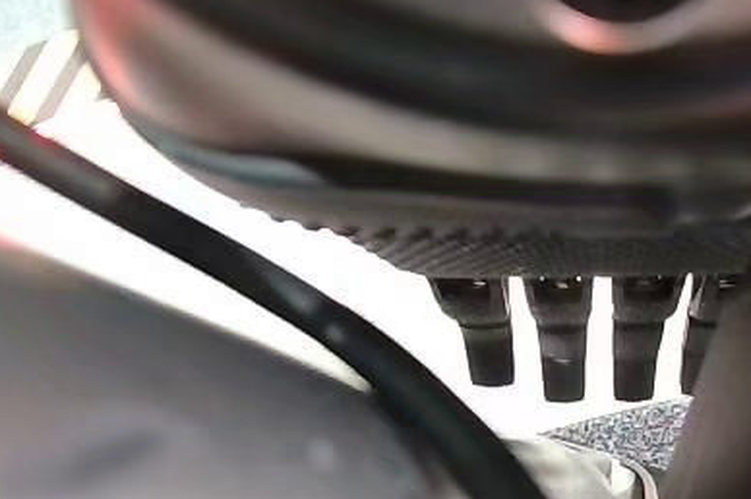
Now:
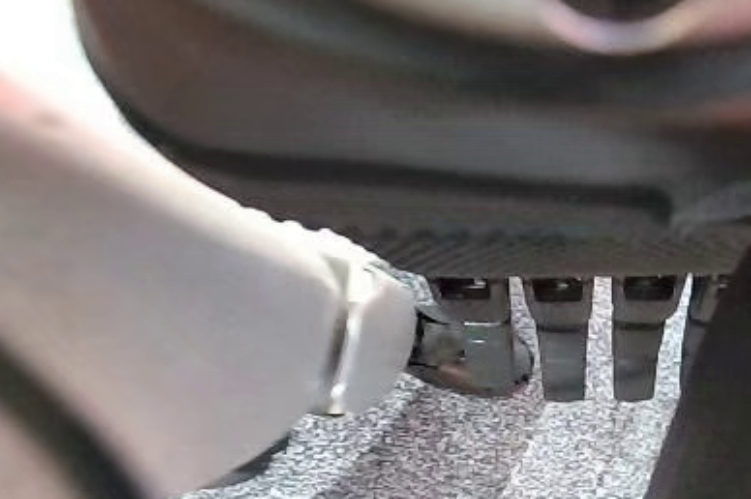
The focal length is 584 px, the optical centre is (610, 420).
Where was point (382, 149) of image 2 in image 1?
on the gripper
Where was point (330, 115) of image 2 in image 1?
on the gripper
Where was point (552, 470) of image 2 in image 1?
out of view
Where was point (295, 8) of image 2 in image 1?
on the gripper
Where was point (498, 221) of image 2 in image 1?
on the gripper
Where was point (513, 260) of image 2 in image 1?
on the gripper
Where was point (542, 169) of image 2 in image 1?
on the gripper
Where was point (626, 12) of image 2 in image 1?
on the gripper
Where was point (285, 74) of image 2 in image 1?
on the gripper
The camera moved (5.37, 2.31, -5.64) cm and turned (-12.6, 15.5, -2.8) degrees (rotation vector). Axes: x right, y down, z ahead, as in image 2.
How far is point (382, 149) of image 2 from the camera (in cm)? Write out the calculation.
Match in image 1: it moves with the camera, so can't triangulate
Depth by eye: about 5.2 cm
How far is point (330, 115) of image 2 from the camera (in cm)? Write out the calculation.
Match in image 1: it moves with the camera, so can't triangulate
Depth by eye: about 4.8 cm
